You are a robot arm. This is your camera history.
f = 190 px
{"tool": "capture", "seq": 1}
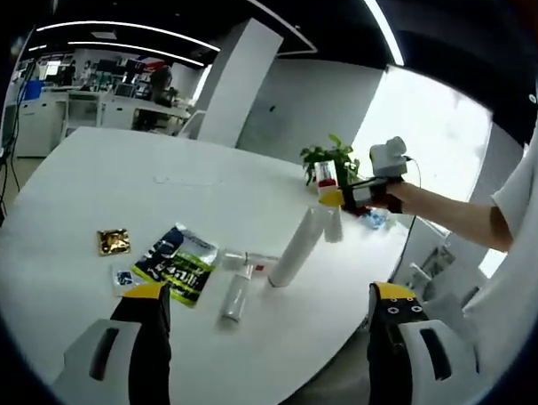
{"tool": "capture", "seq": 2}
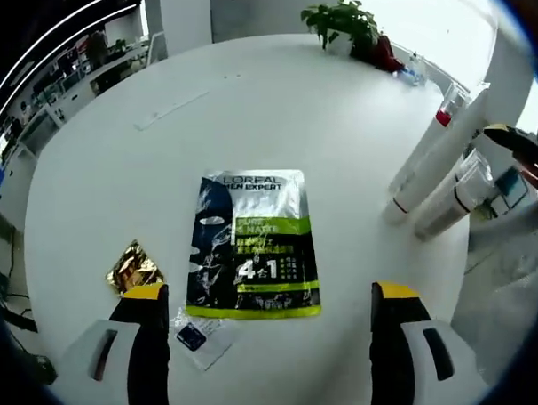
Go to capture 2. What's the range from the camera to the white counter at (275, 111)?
Somewhere near 0.29 m.
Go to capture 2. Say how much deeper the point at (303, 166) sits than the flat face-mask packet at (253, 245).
0.06 m behind.
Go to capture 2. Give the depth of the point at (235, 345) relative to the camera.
I'd estimate 0.13 m.
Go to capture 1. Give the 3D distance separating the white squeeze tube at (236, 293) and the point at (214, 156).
Best guess: 0.80 m.
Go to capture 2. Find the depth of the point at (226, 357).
Approximately 0.12 m.
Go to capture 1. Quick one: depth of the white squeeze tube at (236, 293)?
The depth is 0.25 m.
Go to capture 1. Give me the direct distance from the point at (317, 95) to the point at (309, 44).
I'd say 1.04 m.
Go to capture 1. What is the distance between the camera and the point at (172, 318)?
About 0.20 m.
